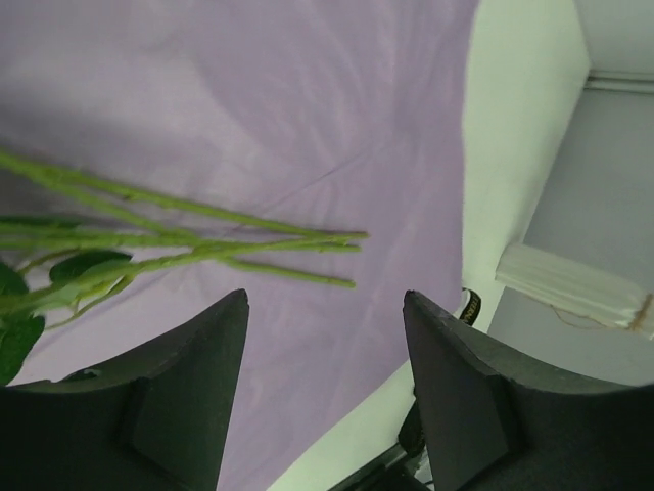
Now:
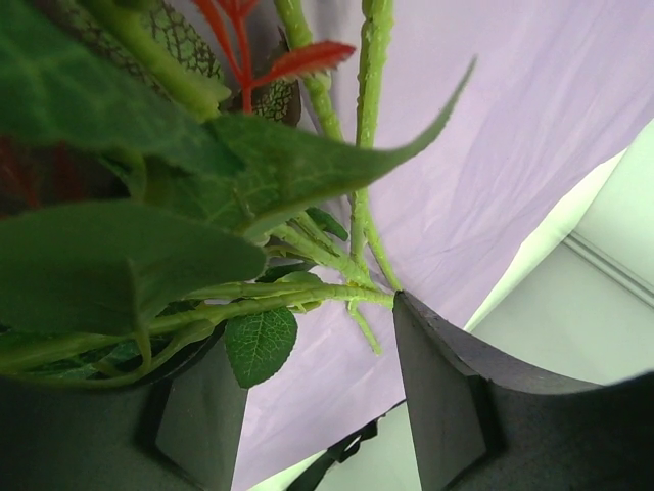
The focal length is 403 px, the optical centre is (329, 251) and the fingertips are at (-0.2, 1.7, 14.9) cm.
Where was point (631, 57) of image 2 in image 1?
out of view
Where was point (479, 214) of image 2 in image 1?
[326, 126]
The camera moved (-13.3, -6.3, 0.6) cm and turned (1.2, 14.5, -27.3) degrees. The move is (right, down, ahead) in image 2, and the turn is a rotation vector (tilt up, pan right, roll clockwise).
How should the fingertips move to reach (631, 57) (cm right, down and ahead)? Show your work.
In image 1: out of view, so can't triangulate
Depth ≈ 24.6 cm
Right of the camera ≈ 18.7 cm
Down from the camera ≈ -12.0 cm
Offset = (right, down, depth) − fingertips = (18.7, -12.0, 24.6) − (-0.2, 1.7, 14.9) = (18.9, -13.7, 9.7) cm
If I closed now, would that point be between the fingertips? no
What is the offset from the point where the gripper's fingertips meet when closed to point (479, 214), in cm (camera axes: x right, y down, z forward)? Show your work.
In image 1: (326, 126)
Lens distortion: small
Without the rotation = (326, 126) rotated by (-1.2, -14.5, 27.3) degrees = (283, 122)
Parallax in x = 283 − 479 = -196 px
Pixels from centre = 283 − 329 = -46 px
Depth = (focal length × move right − pixels from centre × move ahead) ÷ parallax = (403 × (-13.3) − (-46) × 0.6) ÷ (-196) = (-5359.9 − (-27.6)) ÷ (-196) = -5332.3 ÷ (-196) = 27.2 cm
Right of the camera = (x − centre x) × depth ÷ focal length = (479 − 329) × 27.2 ÷ 403 = 10.1 cm
Down from the camera = (y − centre y) × depth ÷ focal length = (214 − 251) × 27.2 ÷ 403 = -2.5 cm
Offset = (right, down, depth) − fingertips = (10.1, -2.5, 27.2) − (-0.2, 1.7, 14.9) = (10.3, -4.2, 12.3) cm
If I closed now, would that point be between the fingertips? no
